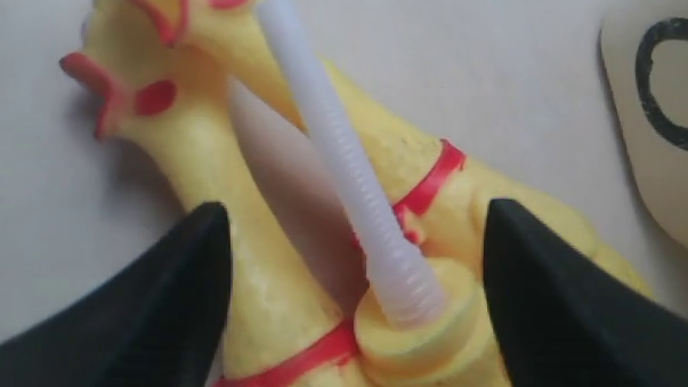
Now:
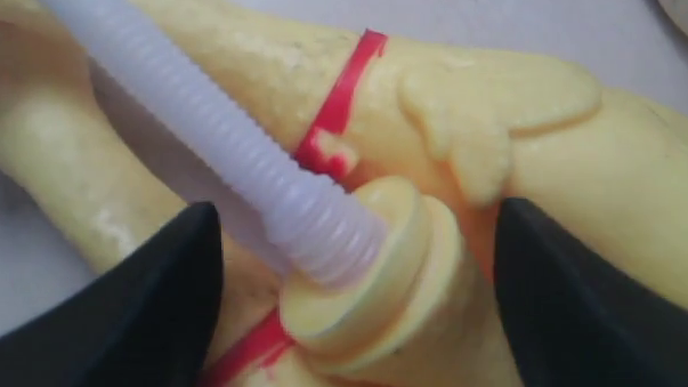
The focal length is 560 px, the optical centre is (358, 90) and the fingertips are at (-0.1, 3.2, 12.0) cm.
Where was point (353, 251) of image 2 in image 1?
[423, 306]
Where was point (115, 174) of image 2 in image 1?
[241, 186]
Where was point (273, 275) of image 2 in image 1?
[330, 297]
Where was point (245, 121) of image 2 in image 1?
[380, 194]
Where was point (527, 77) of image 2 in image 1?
[555, 218]
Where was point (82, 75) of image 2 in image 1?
[228, 101]
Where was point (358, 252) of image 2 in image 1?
[426, 308]
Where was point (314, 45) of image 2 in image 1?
[415, 144]
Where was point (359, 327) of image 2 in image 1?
[421, 359]
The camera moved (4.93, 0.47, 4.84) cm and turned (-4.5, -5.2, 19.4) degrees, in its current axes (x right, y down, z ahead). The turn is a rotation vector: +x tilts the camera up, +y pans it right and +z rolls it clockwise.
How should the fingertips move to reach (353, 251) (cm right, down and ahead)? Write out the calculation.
Same point in image 1: (423, 306)
Lens distortion: small
Corrected for the turn = (423, 306) rotated by (4.5, 5.2, -19.4) degrees = (533, 220)
Disparity in x = 533 - 353 = 180 px
Pixels from centre = 533 - 358 = 175 px
Depth = (focal length * move right - pixels from centre * move ahead) / disparity = (560 * 4.93 - 175 * 4.84) / 180 = (2760.8 - 847) / 180 = 1913.8 / 180 = 10.6 cm
Right of the camera = (x - centre x) * depth / focal length = (353 - 358) * 10.6 / 560 = -0.1 cm
Down from the camera = (y - centre y) * depth / focal length = (251 - 90) * 10.6 / 560 = 3.0 cm
From the fingertips = (right, down, depth) - fingertips = (-0.1, 3.0, 10.6) - (-0.1, 3.2, 12.0) = (0.0, -0.2, -1.4) cm
Between the fingers? yes
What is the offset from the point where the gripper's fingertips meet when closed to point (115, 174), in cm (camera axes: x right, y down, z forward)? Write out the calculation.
Same point in image 1: (241, 186)
Lens distortion: small
Corrected for the turn = (241, 186) rotated by (4.5, 5.2, -19.4) degrees = (323, 165)
Disparity in x = 323 - 115 = 208 px
Pixels from centre = 323 - 358 = -35 px
Depth = (focal length * move right - pixels from centre * move ahead) / disparity = (560 * 4.93 - (-35) * 4.84) / 208 = (2760.8 - (-169.4)) / 208 = 2930.2 / 208 = 14.1 cm
Right of the camera = (x - centre x) * depth / focal length = (115 - 358) * 14.1 / 560 = -6.1 cm
Down from the camera = (y - centre y) * depth / focal length = (174 - 90) * 14.1 / 560 = 2.1 cm
From the fingertips = (right, down, depth) - fingertips = (-6.1, 2.1, 14.1) - (-0.1, 3.2, 12.0) = (-6.0, -1.1, 2.1) cm
Between the fingers? no
